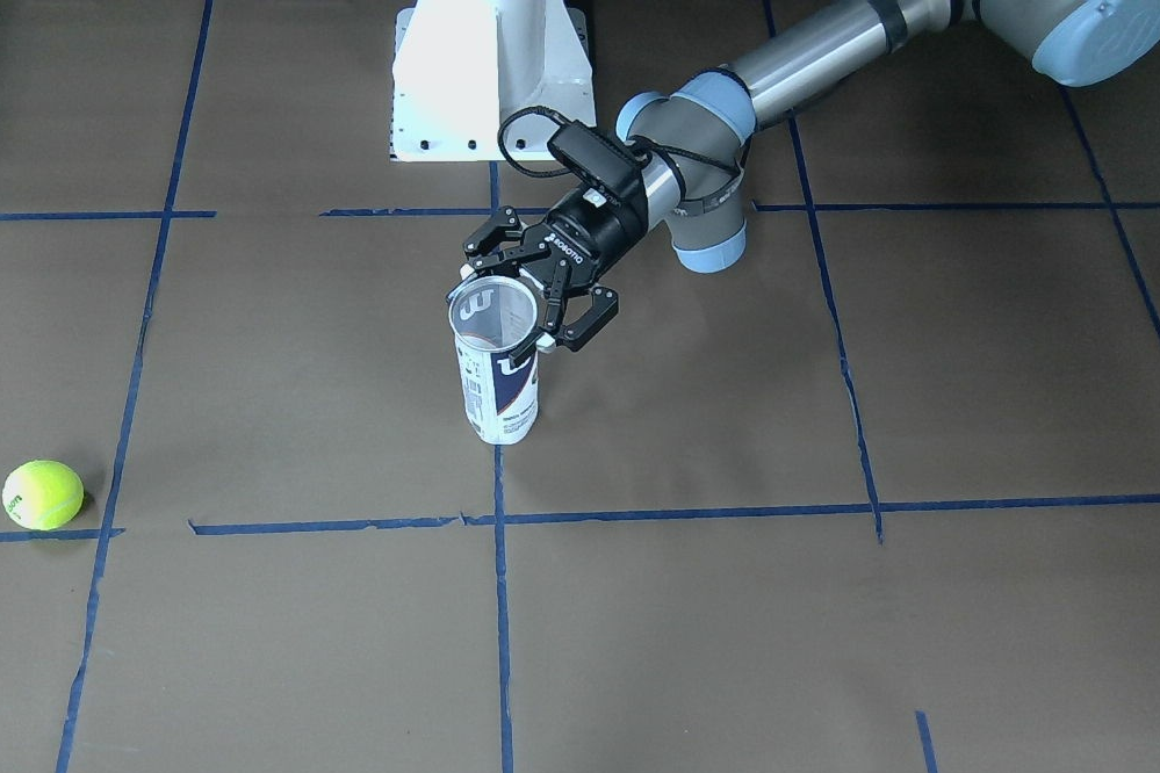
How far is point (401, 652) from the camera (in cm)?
77.6
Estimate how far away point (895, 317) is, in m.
0.96
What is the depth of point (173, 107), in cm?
103.3
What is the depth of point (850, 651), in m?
0.79
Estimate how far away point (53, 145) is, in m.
1.01
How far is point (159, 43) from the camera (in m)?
1.08
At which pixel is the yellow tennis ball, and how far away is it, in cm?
(36, 495), 75.9 cm
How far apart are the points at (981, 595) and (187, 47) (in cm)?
118.3
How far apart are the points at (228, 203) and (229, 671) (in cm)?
55.7
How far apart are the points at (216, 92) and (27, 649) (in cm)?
71.8
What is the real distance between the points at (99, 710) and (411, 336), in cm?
48.2
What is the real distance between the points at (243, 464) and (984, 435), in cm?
81.0
